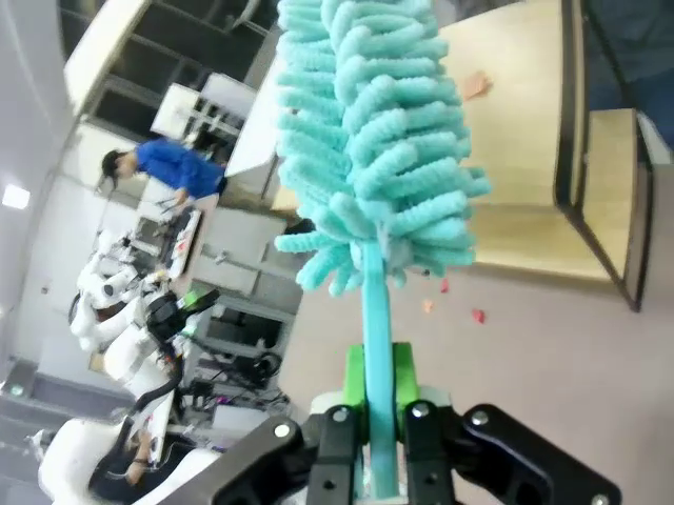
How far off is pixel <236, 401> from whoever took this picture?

Roughly 216.5 centimetres from the viewpoint.

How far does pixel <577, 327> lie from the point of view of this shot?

Roughly 43.8 centimetres from the viewpoint.

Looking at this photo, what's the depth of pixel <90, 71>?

Around 424.0 centimetres.

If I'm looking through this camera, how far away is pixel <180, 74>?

The camera is 511.6 centimetres from pixel <180, 74>.

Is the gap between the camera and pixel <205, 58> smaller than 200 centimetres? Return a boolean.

false

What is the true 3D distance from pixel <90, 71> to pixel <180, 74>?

approx 144.1 centimetres

